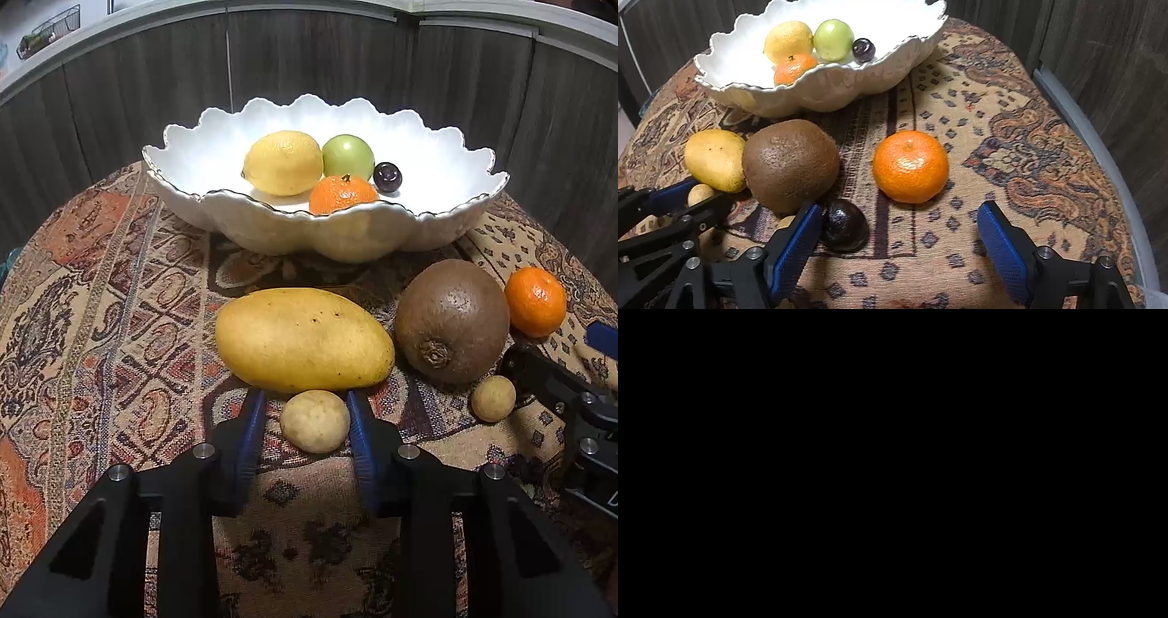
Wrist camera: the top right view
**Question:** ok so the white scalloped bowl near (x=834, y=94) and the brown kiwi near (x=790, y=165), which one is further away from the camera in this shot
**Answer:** white scalloped bowl

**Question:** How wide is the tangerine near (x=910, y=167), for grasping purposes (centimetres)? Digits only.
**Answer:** 4.4

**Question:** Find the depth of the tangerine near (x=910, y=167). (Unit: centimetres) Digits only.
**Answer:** 12.8

